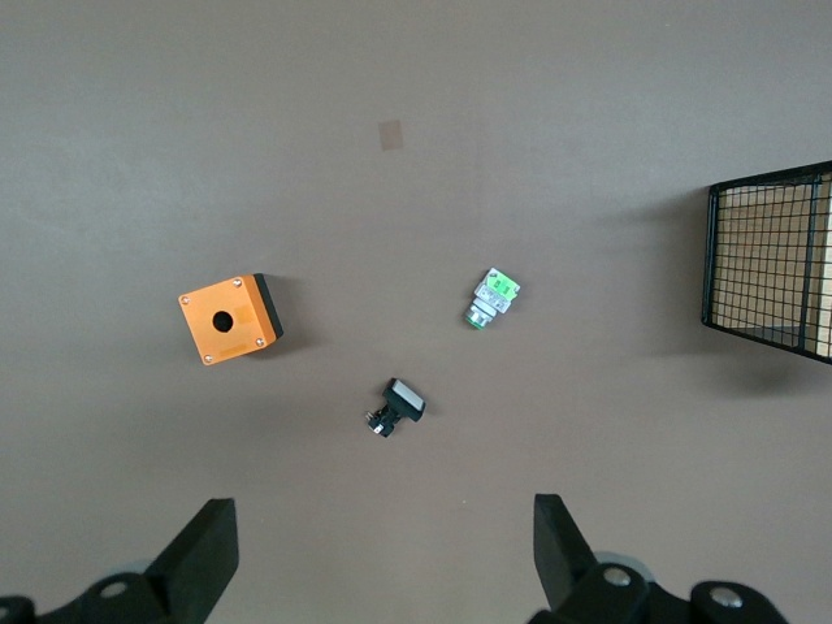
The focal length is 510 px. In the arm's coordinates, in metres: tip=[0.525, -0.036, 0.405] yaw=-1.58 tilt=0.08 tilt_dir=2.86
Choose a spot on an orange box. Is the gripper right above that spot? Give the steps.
Orange box: pixel (232, 319)
Spot straight below the gripper: (419, 311)
Gap right in the picture ≈ -0.190 m
Gap up in the picture ≈ 0.004 m
Picture right, in the arm's axes = (cos(yaw), sin(yaw)) = (cos(-1.58), sin(-1.58)) = (-0.009, -1.000)
Picture up, in the arm's axes = (-sin(yaw), cos(yaw)) = (1.000, -0.009)
Move = gap right × picture right + gap up × picture up = -0.190 × (-0.009, -1.000) + 0.004 × (1.000, -0.009) = (0.006, 0.190) m
Target = tip + move = (0.525, -0.036) + (0.006, 0.190) = (0.531, 0.154) m
Length of the move = √(0.006² + 0.190²) = 0.190 m
Lined up (within 0.02 m)? 0.190 ≥ 0.02, so no
